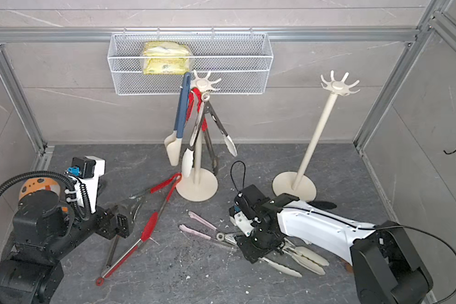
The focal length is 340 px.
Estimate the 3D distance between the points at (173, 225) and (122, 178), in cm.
25.3
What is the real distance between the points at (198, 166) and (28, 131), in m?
0.631
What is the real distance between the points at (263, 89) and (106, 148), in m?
0.602
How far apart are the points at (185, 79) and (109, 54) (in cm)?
23.1
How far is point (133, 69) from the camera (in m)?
0.901
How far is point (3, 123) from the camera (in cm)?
105.4
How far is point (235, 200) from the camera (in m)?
0.808
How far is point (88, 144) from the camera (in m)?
1.246
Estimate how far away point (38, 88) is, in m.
1.110
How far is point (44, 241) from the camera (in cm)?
48.1
